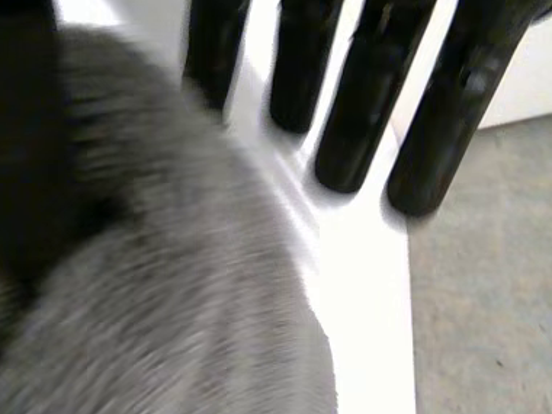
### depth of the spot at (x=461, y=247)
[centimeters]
80.2

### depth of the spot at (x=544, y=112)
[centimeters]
85.6

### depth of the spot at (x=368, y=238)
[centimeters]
61.4

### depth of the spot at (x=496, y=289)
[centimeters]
74.9

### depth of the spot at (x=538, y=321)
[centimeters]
70.6

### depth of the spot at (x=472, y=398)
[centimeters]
68.3

